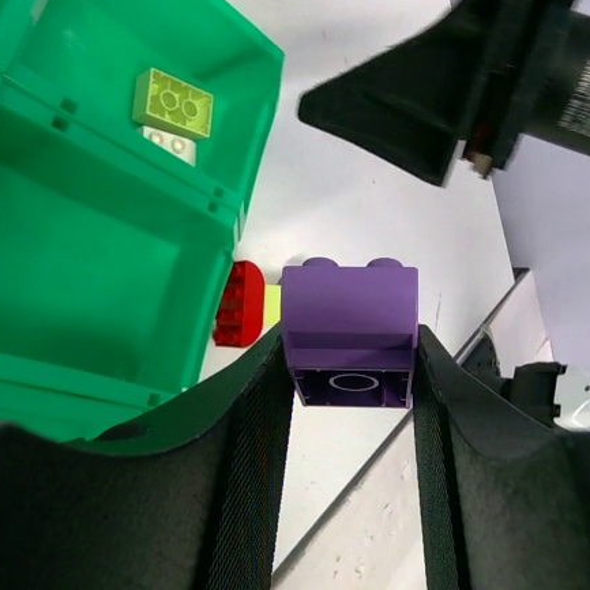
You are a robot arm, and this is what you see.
> Estimate the distance between the camera and the yellow-green lego near x=173, y=102. Roughly is fine. Tell me briefly.
Maybe 14 inches.
> Estimate the distance between the camera and the purple lego near x=350, y=331. Roughly is fine. Tell me briefly.
Maybe 5 inches.
> Would a ruler show the yellow-green lego near x=173, y=102 as wider than 3 inches? Answer yes or no.
No.
